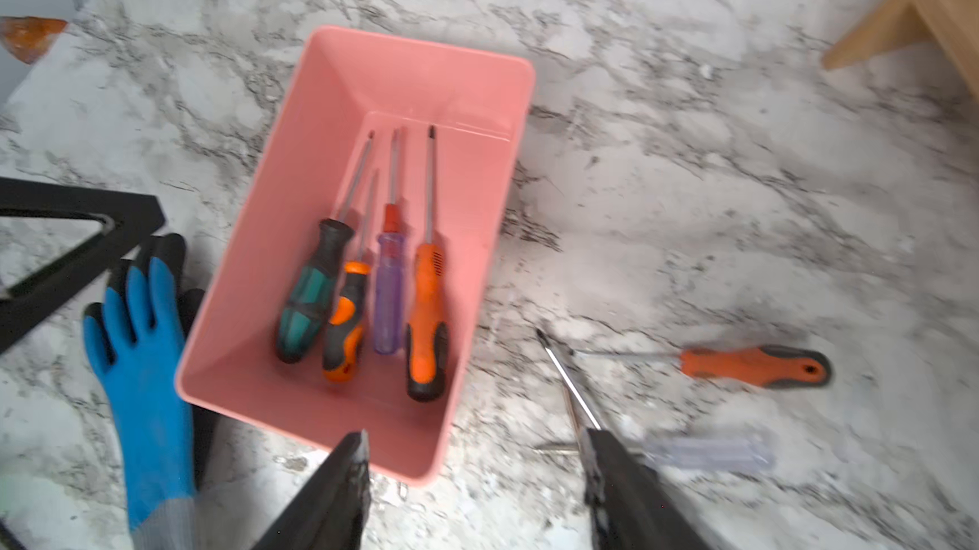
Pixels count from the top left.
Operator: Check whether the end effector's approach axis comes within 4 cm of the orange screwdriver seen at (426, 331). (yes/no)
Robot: No
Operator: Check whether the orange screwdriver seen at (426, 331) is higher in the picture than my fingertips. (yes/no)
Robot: Yes.
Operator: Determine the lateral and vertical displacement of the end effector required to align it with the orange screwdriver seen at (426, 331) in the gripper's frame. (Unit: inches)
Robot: Aligning the claw with the orange screwdriver seen at (426, 331) in the end effector's frame takes 1.1 in left and 3.0 in down.
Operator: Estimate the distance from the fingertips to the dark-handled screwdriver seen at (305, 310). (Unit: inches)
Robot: Around 7.8 in to the dark-handled screwdriver seen at (305, 310).
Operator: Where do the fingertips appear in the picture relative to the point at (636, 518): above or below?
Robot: The fingertips appear above the point at (636, 518) in the picture.
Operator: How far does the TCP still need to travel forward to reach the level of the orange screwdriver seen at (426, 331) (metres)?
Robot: Still 0.139 m.
